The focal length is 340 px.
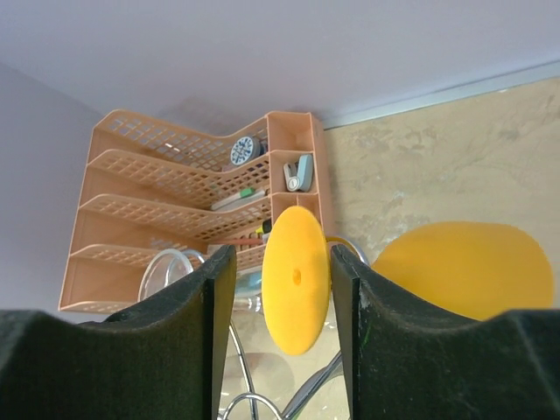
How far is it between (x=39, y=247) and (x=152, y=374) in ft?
2.461

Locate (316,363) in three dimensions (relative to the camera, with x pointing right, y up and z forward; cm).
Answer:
(4.7, -22.8, 52.4)

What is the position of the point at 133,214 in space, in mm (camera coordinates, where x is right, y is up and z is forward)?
(-262, 0, 588)

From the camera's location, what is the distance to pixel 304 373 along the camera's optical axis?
20.88 inches

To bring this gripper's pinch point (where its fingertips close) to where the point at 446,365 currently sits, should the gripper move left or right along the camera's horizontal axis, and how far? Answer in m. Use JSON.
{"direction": "right", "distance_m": 0.025}

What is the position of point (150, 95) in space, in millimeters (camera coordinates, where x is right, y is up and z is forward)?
(-265, 232, 667)

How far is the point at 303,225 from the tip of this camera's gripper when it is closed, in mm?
31

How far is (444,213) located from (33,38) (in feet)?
2.272

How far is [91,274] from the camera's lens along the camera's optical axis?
53.5cm

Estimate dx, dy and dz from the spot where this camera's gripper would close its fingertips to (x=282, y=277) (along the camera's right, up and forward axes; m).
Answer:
(-0.001, -0.018, 0.033)

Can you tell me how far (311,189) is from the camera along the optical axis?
22.70 inches

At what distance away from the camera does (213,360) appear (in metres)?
0.101

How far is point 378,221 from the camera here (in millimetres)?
527

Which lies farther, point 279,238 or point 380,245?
point 380,245

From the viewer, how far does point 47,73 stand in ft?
2.091

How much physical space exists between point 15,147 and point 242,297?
20.08 inches

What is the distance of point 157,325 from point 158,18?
0.529 meters

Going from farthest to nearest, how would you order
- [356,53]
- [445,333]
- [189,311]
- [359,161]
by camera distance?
[359,161]
[356,53]
[189,311]
[445,333]

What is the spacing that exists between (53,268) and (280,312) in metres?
0.677

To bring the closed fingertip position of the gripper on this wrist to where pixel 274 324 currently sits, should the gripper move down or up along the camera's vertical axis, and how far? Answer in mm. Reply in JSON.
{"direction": "down", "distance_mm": 41}

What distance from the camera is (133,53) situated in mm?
552

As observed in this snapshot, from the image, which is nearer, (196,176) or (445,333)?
(445,333)

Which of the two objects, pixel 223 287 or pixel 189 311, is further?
pixel 223 287

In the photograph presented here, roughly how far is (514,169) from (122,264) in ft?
1.964

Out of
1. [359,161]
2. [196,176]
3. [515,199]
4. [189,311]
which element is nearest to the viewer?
[189,311]

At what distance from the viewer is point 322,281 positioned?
154 mm

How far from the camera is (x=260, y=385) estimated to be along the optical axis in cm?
57.3
